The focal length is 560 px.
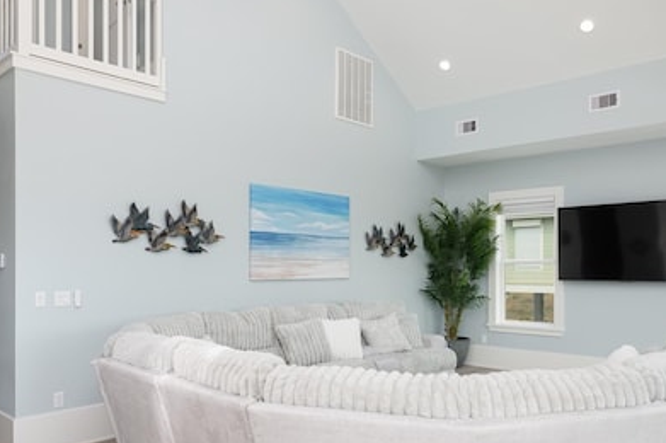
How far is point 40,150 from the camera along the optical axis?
4.16 m

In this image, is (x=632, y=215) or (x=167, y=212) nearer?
(x=167, y=212)

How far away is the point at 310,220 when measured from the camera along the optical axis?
6.05 m

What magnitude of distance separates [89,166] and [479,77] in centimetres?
432

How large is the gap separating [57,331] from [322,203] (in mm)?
2950

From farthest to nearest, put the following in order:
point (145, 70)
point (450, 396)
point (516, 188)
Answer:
point (516, 188), point (145, 70), point (450, 396)

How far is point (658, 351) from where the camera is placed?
246 cm

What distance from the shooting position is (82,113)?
4.39 metres

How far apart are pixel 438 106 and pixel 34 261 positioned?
498cm

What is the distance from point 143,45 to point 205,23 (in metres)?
0.62

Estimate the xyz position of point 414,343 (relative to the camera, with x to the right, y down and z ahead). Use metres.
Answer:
(0.86, 1.28, 5.76)

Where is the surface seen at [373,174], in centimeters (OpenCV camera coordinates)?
(51, -55, 683)

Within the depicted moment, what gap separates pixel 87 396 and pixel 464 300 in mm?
4548

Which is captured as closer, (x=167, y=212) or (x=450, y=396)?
(x=450, y=396)

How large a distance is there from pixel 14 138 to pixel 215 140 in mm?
1670

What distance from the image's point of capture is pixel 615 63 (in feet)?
18.6

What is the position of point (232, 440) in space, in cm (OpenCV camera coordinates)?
(-38, 84, 213)

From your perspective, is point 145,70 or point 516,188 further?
point 516,188

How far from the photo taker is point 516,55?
6.10m

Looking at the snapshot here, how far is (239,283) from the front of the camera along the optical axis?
17.6ft

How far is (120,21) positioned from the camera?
4761 millimetres

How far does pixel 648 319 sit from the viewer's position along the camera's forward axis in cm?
587

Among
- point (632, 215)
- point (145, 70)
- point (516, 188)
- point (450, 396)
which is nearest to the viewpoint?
point (450, 396)
